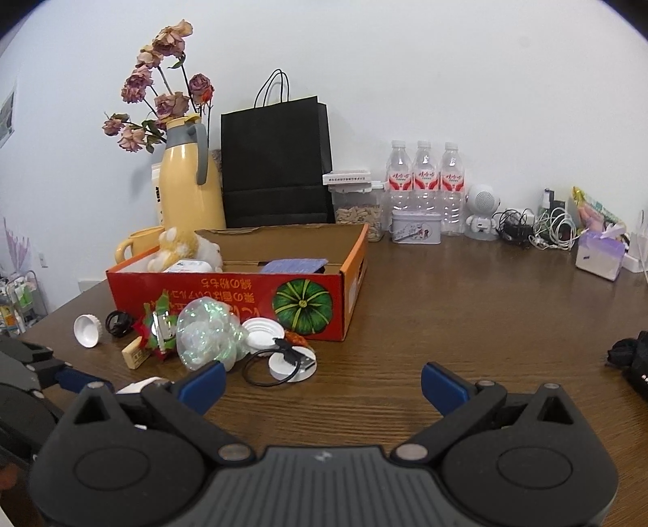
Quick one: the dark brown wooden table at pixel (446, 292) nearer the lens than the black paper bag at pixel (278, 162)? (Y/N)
Y

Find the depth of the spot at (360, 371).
24.9 cm

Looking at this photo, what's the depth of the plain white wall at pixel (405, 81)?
58.4 cm

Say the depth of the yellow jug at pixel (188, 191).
54.0 cm

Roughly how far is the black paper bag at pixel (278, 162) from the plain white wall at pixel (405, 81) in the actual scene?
37.7 cm

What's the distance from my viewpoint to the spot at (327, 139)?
63.3 cm

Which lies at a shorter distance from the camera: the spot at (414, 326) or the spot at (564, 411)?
the spot at (564, 411)

